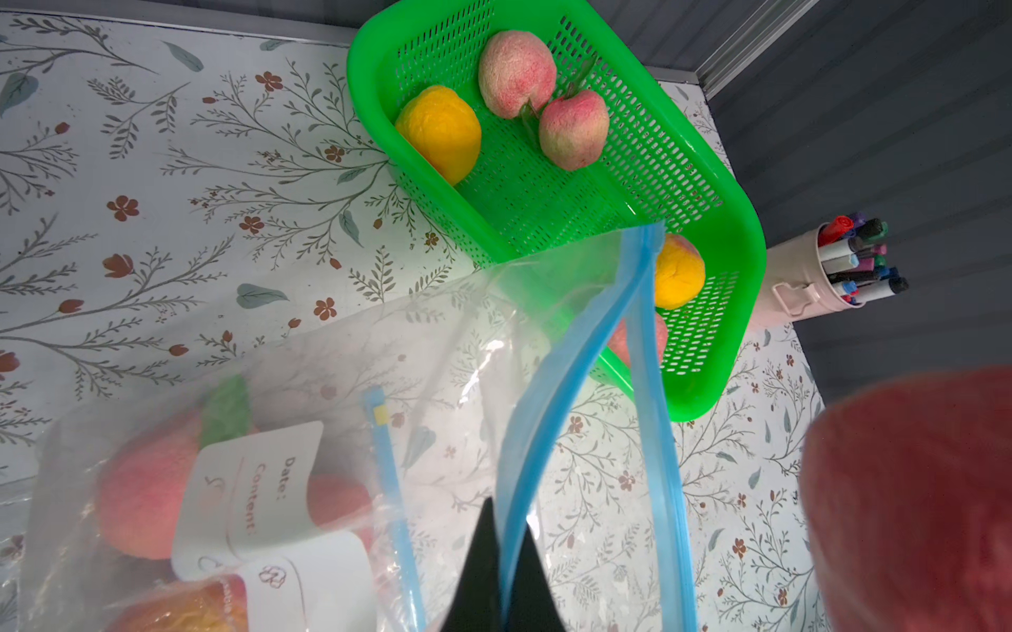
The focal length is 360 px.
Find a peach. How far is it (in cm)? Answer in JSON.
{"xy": [518, 64], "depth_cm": 31.6}
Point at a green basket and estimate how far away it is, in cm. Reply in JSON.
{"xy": [522, 207], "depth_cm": 36.7}
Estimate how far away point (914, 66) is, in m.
0.42
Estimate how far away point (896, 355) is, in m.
0.48
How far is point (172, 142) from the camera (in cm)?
26.3
